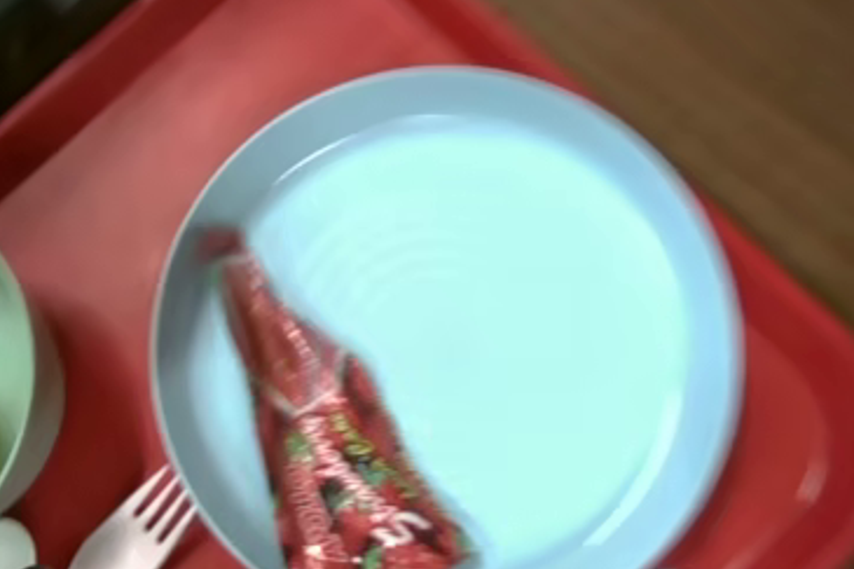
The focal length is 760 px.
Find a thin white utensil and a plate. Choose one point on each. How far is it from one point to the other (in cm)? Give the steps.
Thin white utensil: at (127, 549), depth: about 25.2 cm
Plate: at (476, 225), depth: about 26.5 cm
Difference in the image plane: about 16.1 cm
Depth difference = 26.5 - 25.2 = 1.3 cm
Distance = sqrt(difference in the image plane^2 + depth difference^2) = sqrt(16.1^2 + 1.3^2) = 16.2 cm
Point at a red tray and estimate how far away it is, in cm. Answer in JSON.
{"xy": [307, 3], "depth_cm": 28.9}
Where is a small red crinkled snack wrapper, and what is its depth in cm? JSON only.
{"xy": [370, 542], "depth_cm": 23.2}
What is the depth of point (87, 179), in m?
0.284
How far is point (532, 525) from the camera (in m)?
0.246
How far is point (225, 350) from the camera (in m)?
0.263
